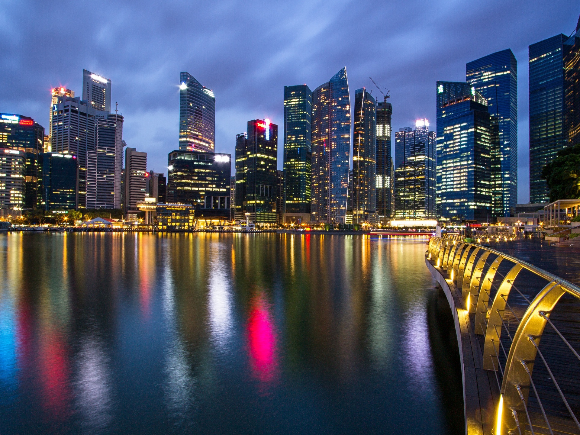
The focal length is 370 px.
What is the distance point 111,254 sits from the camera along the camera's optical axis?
129 ft

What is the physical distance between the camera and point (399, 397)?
7137 millimetres

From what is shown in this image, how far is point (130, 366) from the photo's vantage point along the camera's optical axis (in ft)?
28.4

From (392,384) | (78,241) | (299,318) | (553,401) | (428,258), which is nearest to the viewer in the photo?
(553,401)

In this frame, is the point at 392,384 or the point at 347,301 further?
the point at 347,301

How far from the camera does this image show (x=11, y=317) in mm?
12699

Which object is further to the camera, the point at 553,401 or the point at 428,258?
the point at 428,258

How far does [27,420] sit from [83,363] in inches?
93.2

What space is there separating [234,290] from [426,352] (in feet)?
34.7

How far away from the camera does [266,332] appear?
11.2 meters

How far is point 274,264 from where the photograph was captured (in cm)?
3097

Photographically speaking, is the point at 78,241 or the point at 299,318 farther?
the point at 78,241

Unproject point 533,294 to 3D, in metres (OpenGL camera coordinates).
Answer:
(6.35, -2.02, -9.71)

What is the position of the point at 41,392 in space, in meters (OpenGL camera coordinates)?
(-4.79, -3.39, -7.29)

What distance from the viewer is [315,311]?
1371 centimetres

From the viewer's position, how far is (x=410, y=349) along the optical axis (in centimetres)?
960

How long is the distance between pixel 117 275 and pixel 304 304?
13915mm

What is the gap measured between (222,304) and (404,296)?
308 inches

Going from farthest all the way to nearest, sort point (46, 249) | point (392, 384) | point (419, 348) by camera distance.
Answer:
point (46, 249) → point (419, 348) → point (392, 384)

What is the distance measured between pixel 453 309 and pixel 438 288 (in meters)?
9.44

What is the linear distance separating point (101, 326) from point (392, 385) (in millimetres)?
8951

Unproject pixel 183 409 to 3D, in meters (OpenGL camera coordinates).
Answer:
(-1.93, -3.47, -6.79)

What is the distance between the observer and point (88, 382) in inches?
306
